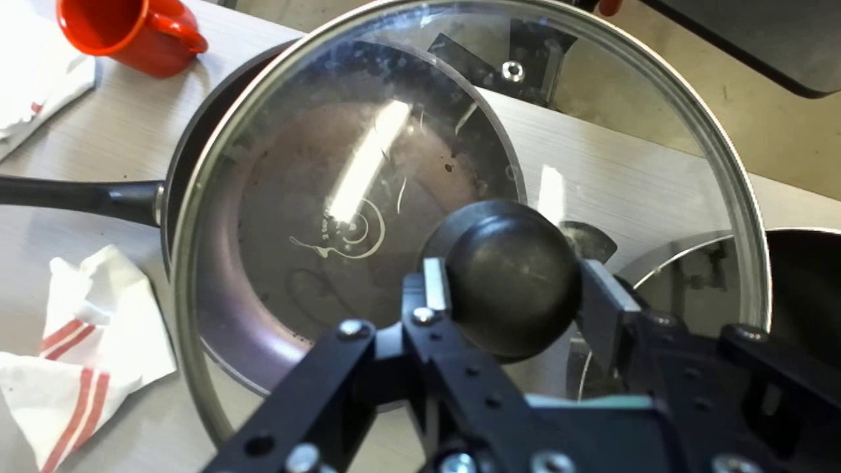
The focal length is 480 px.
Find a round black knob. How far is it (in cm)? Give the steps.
Pixel: (506, 251)
Edges: (474, 203), (544, 349)
Apparent span = √((544 - 474)² + (349 - 203)²) = 162 px
True span ≈ 5.5 cm
Distance from the camera = focal length · true span / apparent span = 480 · 5.5 / 162 = 16.3 cm
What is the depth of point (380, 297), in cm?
20.7
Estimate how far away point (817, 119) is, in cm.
121.0
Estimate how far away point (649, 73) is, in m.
0.211
